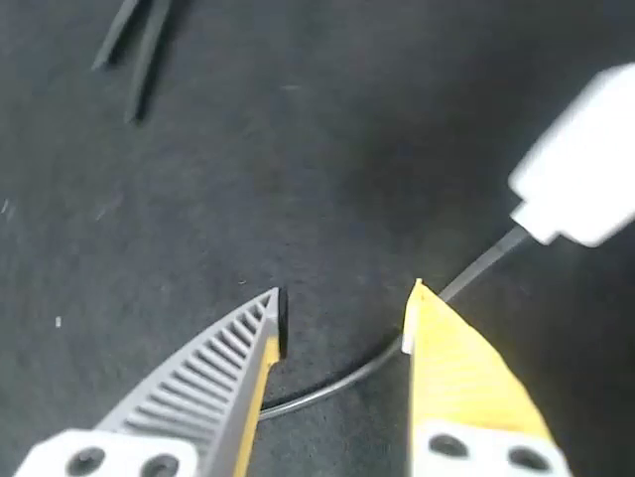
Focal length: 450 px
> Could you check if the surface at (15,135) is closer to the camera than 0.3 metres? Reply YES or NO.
YES
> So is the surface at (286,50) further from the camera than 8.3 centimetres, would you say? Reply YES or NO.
YES
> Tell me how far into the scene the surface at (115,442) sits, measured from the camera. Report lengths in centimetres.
It's about 7.3 centimetres away.
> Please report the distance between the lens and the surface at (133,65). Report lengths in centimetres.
About 16.2 centimetres from the camera.
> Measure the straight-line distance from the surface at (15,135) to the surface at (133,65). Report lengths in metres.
Approximately 0.054 metres.
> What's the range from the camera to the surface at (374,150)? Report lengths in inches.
Somewhere near 6.4 inches.
